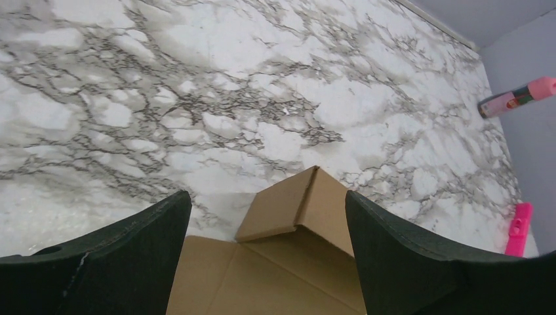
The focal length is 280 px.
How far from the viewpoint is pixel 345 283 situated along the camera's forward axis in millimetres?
304

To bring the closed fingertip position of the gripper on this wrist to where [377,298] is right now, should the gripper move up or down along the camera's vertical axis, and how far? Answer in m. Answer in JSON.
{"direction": "down", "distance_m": 0.031}

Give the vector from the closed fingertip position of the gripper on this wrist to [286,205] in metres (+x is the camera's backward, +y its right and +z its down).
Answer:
(-0.056, 0.012, 0.014)

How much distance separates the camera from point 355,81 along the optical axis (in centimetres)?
41.6

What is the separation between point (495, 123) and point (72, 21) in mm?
815

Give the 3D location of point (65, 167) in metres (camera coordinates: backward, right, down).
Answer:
(-0.201, -0.154, 0.005)

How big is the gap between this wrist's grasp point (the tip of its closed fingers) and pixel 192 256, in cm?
12.0

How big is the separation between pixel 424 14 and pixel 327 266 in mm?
605

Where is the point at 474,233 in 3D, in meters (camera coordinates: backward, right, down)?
(-0.484, 0.333, 0.125)

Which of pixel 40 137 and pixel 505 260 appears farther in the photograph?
pixel 40 137

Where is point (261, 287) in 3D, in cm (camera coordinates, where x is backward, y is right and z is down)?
(-25.5, -1.7, 11.4)

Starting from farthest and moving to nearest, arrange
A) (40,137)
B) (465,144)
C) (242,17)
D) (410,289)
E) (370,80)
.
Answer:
(465,144) > (370,80) > (242,17) > (40,137) > (410,289)

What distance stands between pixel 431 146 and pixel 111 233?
50.3 cm

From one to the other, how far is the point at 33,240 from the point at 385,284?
21.4cm

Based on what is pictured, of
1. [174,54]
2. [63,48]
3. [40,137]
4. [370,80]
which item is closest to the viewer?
[40,137]

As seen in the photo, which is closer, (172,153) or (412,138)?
(172,153)

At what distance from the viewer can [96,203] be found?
0.675 ft

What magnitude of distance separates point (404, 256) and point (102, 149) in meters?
0.22

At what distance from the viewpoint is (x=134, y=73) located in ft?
0.80

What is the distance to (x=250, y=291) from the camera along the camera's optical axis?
24.9 cm

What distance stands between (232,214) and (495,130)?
0.69 m

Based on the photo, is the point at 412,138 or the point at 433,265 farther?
the point at 412,138

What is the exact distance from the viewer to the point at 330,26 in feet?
1.37

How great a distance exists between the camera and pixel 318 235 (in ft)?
0.61

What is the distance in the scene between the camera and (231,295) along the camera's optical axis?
239mm

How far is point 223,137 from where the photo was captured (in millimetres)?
276

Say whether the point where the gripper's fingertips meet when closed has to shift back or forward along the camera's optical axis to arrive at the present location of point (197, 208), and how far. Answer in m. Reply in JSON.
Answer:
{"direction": "forward", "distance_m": 0.095}
